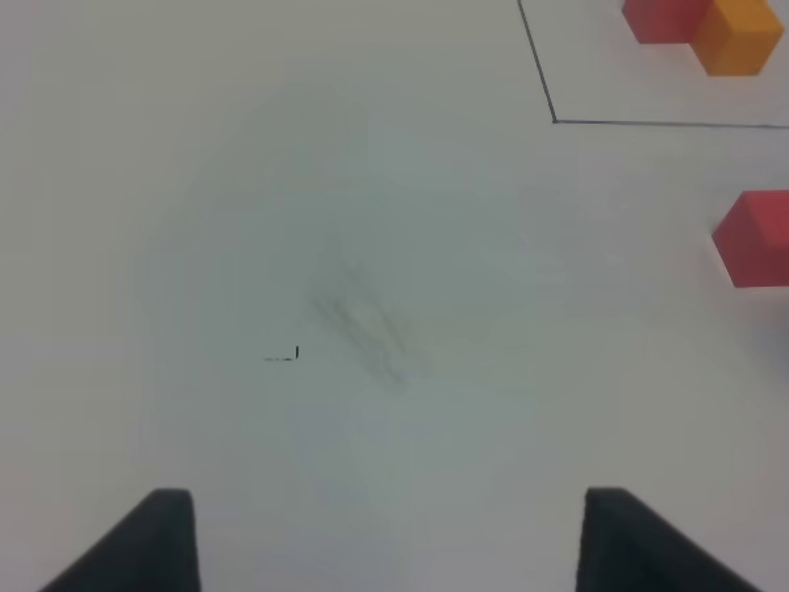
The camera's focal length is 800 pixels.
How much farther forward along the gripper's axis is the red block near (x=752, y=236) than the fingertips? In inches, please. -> 13.4
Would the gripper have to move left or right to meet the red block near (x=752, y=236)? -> right
